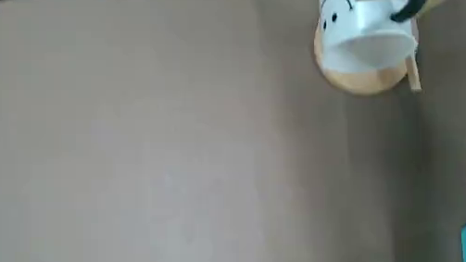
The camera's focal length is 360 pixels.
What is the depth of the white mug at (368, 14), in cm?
35.2
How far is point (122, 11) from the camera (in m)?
0.551
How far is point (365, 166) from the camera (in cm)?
56.2
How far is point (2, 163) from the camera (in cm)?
59.3
